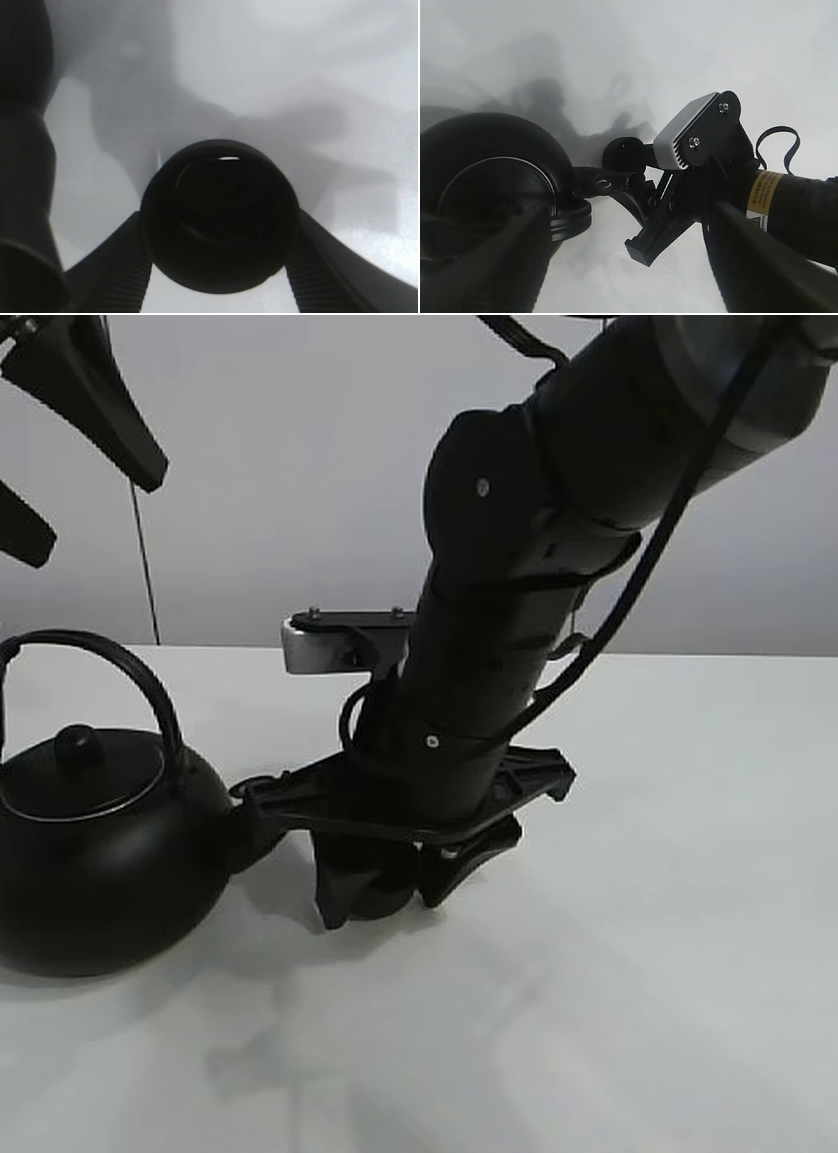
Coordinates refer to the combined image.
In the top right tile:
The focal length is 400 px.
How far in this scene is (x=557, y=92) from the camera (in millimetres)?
312

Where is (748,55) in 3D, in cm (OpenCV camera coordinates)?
(11.9, -9.8, 39.5)

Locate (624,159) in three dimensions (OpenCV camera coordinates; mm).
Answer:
(-3, 4, 303)

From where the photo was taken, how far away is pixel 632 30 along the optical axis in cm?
34.0

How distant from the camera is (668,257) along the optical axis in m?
0.364

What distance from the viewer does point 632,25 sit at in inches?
13.39

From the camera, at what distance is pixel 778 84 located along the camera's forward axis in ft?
1.358

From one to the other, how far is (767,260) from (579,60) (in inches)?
10.16

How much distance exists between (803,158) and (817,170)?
0.026m

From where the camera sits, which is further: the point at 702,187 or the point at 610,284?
the point at 610,284

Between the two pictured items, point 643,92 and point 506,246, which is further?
point 643,92

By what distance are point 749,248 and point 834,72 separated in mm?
427

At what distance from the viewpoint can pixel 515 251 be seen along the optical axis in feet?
0.338

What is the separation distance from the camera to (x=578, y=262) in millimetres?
323

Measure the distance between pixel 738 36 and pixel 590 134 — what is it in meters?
0.182

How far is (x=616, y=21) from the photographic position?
334 mm

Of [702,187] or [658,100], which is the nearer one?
[702,187]

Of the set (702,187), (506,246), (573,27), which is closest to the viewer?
(506,246)

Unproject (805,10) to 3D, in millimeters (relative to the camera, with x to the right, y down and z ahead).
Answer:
(191, -155, 432)

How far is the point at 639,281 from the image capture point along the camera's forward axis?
0.350m

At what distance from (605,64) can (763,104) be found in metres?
0.176

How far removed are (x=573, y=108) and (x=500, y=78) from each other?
0.058m

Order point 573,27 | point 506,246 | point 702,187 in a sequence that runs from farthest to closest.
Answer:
point 573,27, point 702,187, point 506,246
